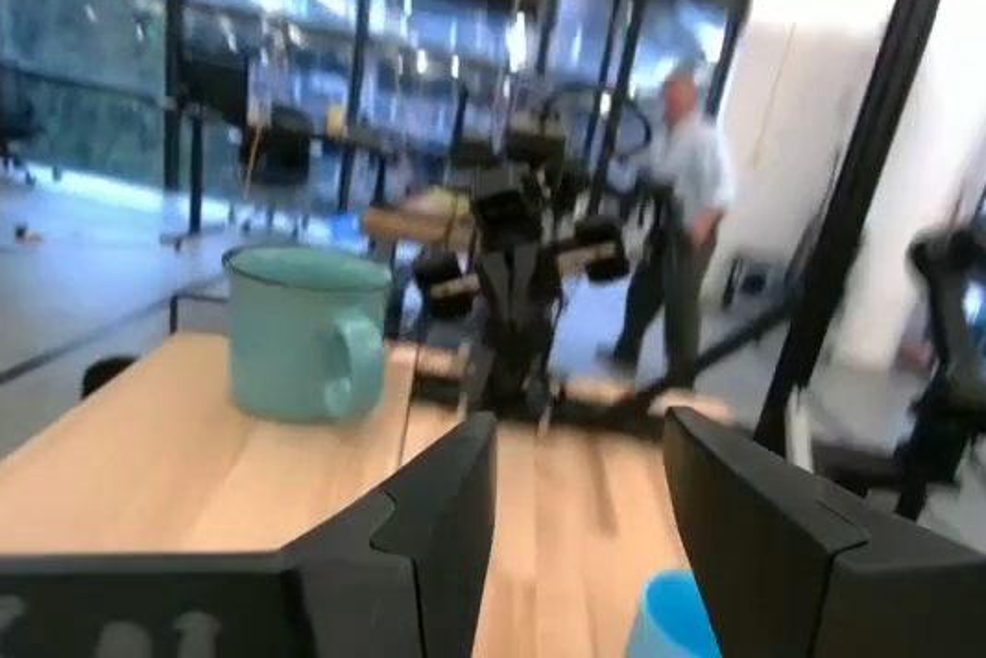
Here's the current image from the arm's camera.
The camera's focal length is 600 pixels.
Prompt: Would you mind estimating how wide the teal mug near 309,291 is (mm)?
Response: 96

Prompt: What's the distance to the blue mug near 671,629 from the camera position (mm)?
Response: 402

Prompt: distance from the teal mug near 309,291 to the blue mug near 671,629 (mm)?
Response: 325

